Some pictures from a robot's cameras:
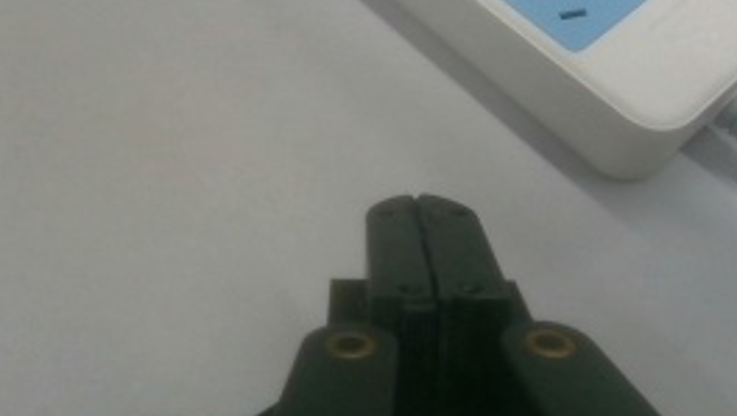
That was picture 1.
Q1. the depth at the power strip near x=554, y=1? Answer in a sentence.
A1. The power strip near x=554, y=1 lies at roughly 0.172 metres from the camera.

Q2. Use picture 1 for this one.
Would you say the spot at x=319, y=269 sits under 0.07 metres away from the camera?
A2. no

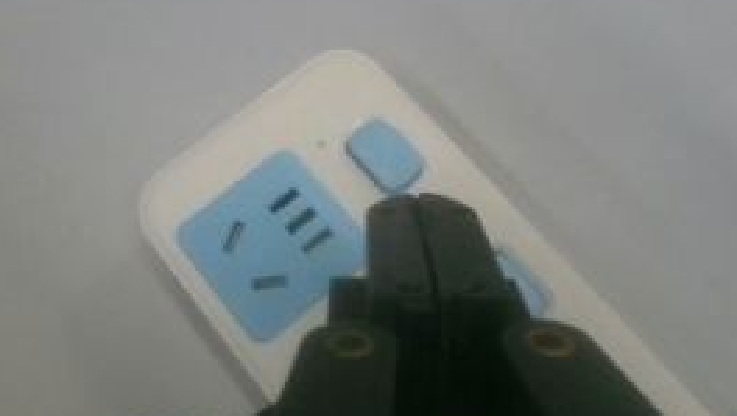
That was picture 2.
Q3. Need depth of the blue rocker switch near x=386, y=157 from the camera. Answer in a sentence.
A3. The z-distance from the camera to the blue rocker switch near x=386, y=157 is 0.144 metres.

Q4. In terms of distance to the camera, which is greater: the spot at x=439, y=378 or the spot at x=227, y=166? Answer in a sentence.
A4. Of the spot at x=439, y=378 and the spot at x=227, y=166, the one with the larger depth is the spot at x=227, y=166.

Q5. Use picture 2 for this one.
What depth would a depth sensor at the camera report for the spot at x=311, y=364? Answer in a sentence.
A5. The image puts the spot at x=311, y=364 at a depth of 0.070 metres.

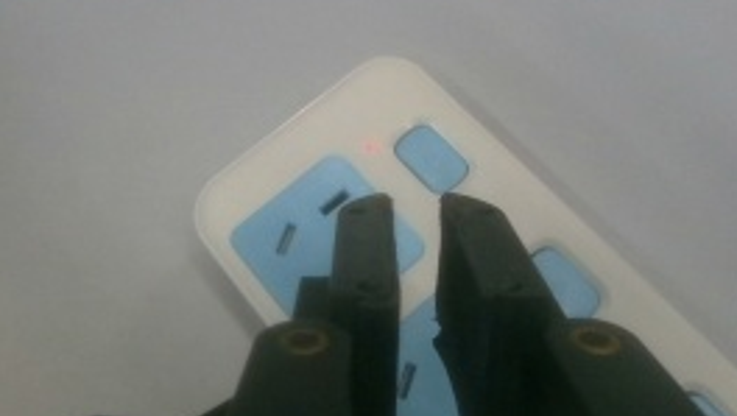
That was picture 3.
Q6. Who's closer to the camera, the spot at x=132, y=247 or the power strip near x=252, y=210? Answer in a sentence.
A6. In the comparison between the spot at x=132, y=247 and the power strip near x=252, y=210, the closer to the camera is the power strip near x=252, y=210.

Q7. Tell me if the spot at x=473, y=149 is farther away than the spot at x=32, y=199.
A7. no

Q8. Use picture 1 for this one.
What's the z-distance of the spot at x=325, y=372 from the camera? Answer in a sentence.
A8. The spot at x=325, y=372 lies at roughly 0.068 metres from the camera.

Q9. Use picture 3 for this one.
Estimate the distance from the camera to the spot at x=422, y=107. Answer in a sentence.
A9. The depth of the spot at x=422, y=107 is 0.153 metres.

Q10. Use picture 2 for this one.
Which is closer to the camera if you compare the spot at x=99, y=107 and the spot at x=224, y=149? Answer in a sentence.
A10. When the spot at x=99, y=107 and the spot at x=224, y=149 are compared by distance to the camera, the closer is the spot at x=224, y=149.

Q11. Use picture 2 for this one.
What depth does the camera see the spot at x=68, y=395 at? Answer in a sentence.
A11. In camera coordinates, the spot at x=68, y=395 has a depth of 0.155 metres.

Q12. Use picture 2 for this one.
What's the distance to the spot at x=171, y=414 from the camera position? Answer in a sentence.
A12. The image puts the spot at x=171, y=414 at a depth of 0.154 metres.

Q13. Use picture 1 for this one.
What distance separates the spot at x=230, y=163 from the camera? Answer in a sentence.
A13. Judging by eye, the spot at x=230, y=163 is 0.186 metres from the camera.

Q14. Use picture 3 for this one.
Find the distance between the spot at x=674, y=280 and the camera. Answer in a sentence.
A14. The spot at x=674, y=280 sits 0.164 metres from the camera.

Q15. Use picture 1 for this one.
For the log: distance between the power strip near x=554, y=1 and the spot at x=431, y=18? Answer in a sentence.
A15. Going straight from the power strip near x=554, y=1 to the spot at x=431, y=18 covers 0.041 metres.

